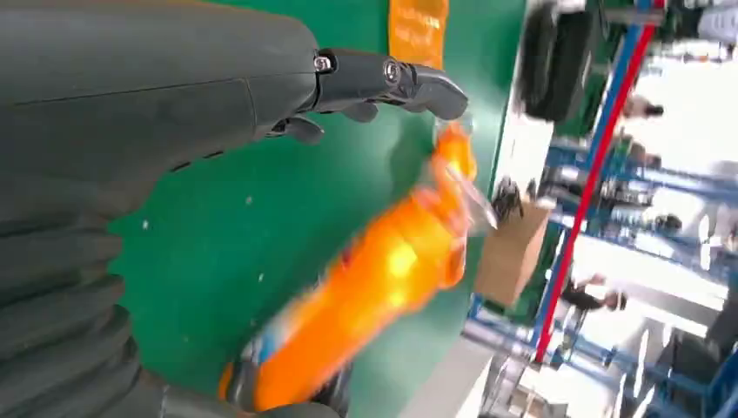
Is distance camera to pixel <424, 57> smaller than 90 cm? -> yes
What's the spatial distance between pixel <412, 182> and pixel <424, 57>? Round it. Tell me briefly. -> Somewhere around 18 cm.
Is pixel <272, 144> nearer the camera than pixel <412, 182>, or is it the reverse? Tell me briefly. -> Going with pixel <272, 144>.
